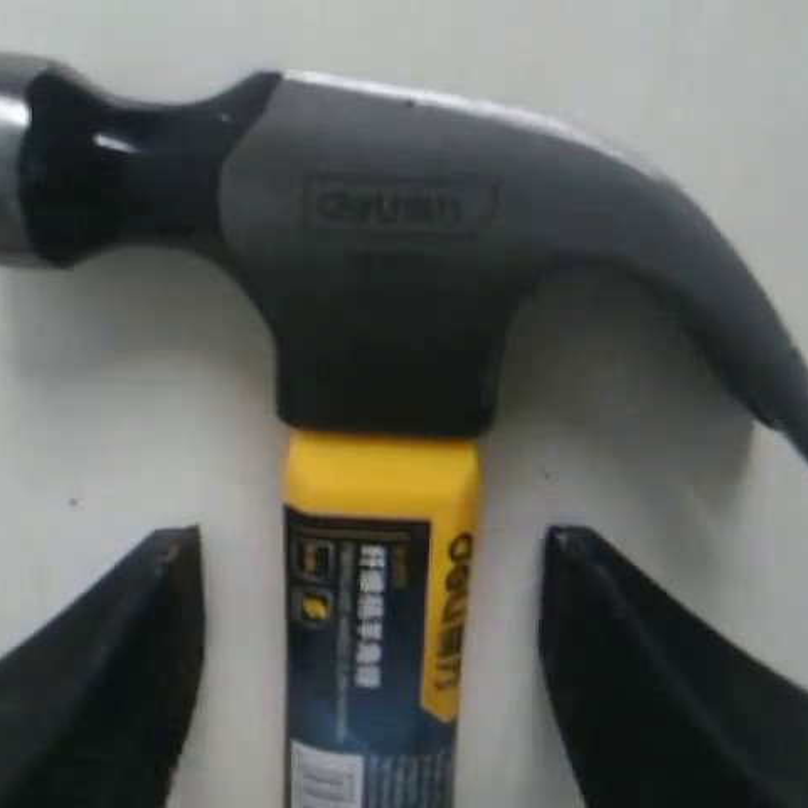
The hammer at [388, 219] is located 57 mm from the end effector's fingertips.
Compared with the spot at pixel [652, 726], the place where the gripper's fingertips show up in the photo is higher.
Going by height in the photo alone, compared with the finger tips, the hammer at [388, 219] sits higher.
